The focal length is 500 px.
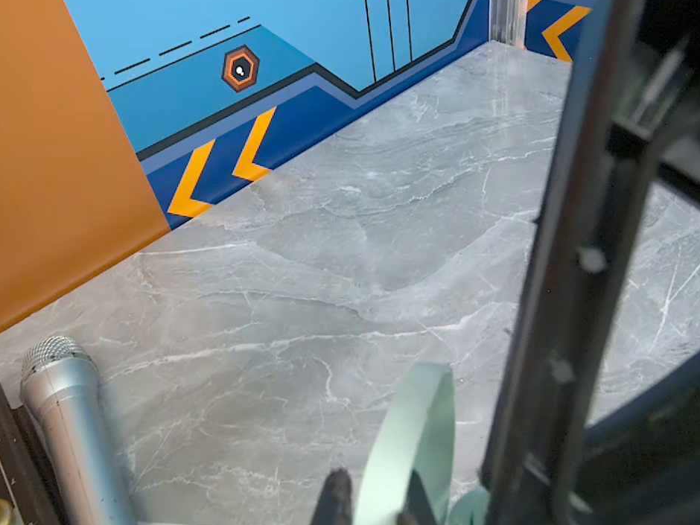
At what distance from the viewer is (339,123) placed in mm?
667

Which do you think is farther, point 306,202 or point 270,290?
point 306,202

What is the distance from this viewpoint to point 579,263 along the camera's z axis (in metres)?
0.060

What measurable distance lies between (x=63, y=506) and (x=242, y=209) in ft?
0.978

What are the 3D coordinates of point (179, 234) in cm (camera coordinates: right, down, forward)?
(-17.9, -3.0, 53.6)

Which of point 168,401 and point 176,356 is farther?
point 176,356

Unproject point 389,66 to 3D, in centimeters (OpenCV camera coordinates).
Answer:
(5.5, -25.8, 67.8)

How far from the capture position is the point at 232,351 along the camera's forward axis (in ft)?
1.392

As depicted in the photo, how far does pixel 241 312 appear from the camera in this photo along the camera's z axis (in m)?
0.451

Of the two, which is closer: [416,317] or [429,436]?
[429,436]

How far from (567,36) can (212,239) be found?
59.2cm

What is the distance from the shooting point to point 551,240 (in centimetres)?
6.1

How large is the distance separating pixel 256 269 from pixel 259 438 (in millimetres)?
162

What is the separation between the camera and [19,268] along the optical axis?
19.26 inches

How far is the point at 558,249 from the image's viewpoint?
6.0 centimetres

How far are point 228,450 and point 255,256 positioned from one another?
0.602 ft

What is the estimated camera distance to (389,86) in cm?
69.5
